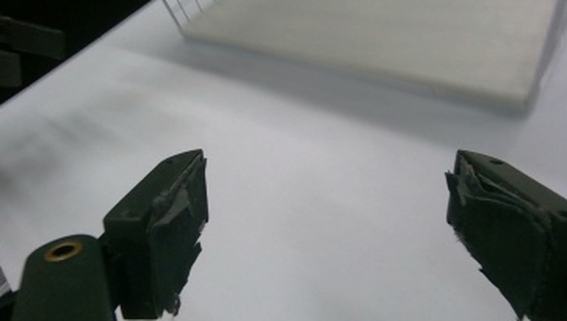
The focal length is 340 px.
I'd like the distance from the camera to pixel (111,144).
a. 34.4cm
b. 60.2cm
a
whats closer to the camera pixel (408,75) or pixel (348,290)
a. pixel (348,290)
b. pixel (408,75)
a
How far does the camera sit from pixel (83,180)?
a. 204.1cm
b. 32.2cm
c. 59.6cm
d. 110.3cm
b
